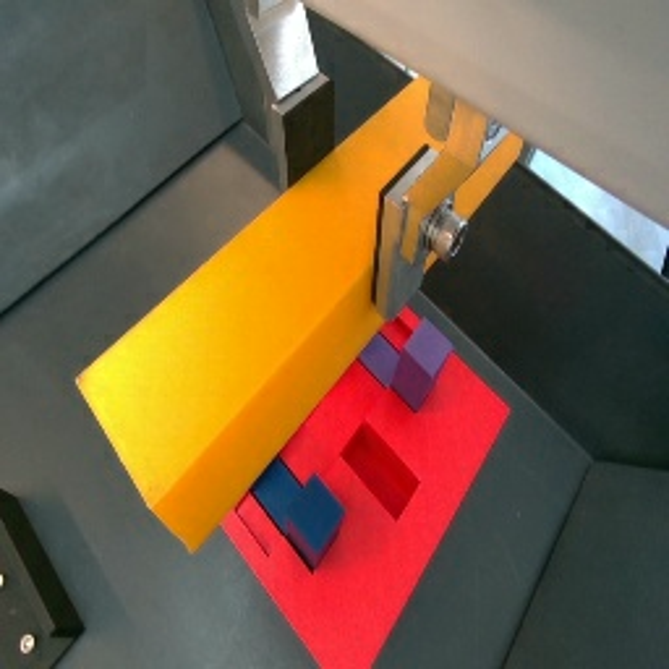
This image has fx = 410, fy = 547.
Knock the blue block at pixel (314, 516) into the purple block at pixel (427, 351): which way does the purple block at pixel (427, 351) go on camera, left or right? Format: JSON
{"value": "right"}
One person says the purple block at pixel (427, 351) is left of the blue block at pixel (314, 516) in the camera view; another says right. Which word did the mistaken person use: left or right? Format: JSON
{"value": "left"}
